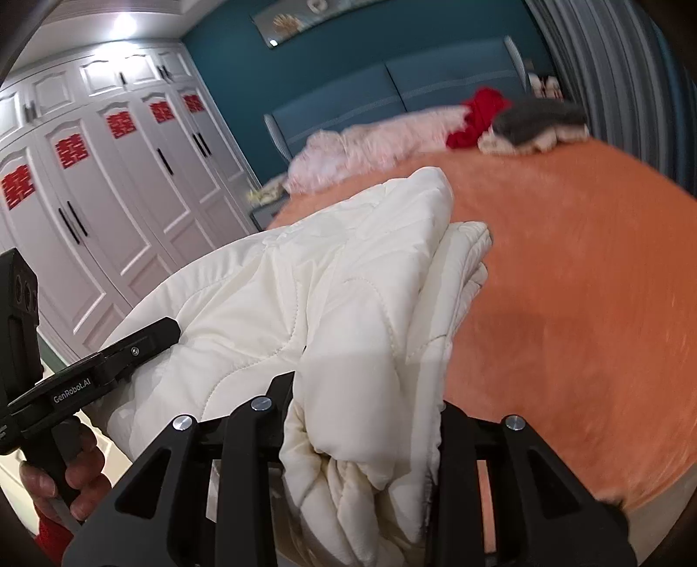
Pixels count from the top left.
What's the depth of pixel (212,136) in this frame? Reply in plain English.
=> The scene depth at pixel (212,136) is 179.4cm.
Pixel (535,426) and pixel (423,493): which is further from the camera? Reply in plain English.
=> When pixel (535,426) and pixel (423,493) are compared by camera distance, the farther is pixel (535,426).
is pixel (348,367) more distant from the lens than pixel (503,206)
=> no
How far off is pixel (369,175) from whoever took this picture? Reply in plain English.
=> In camera coordinates, pixel (369,175) has a depth of 126.4cm.
